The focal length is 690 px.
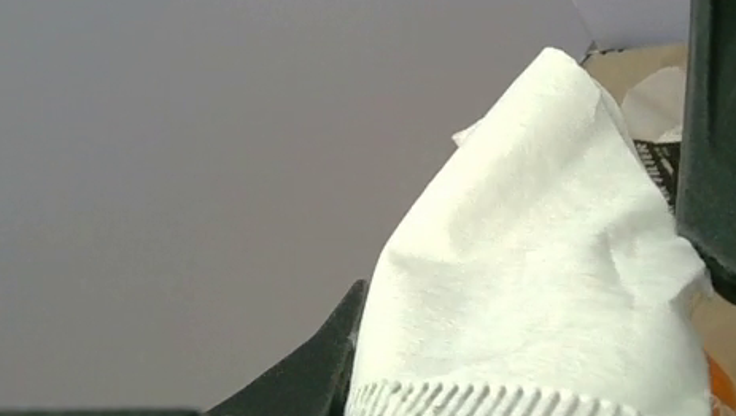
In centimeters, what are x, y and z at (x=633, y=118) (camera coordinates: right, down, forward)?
(20.8, -7.0, 51.8)

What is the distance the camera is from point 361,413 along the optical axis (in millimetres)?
78

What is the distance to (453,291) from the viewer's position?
9.1cm

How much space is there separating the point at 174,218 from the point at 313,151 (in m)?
0.17

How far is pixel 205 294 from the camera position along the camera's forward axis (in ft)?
2.33

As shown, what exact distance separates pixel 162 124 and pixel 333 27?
222 millimetres

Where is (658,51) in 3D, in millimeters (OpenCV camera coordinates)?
(385, -207, 867)

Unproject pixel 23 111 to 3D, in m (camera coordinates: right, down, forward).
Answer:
(-0.293, -0.083, 0.602)

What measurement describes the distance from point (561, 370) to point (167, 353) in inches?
26.18

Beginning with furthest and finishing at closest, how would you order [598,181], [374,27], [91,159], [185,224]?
[374,27] > [185,224] > [91,159] > [598,181]

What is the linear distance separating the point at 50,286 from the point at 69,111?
0.16 m

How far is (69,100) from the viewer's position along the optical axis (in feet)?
2.05

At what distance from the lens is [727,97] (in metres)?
0.10

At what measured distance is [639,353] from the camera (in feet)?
0.25

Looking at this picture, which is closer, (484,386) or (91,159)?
(484,386)

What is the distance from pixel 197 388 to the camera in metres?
0.71

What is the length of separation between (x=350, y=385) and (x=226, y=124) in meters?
0.64

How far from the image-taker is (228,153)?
0.71 metres

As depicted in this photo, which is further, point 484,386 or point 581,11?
point 581,11

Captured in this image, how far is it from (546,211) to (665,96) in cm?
43.8

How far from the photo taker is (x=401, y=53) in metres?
0.82

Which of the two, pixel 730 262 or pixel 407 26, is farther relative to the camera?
pixel 407 26

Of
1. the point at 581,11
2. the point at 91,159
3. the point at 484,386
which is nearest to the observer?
the point at 484,386
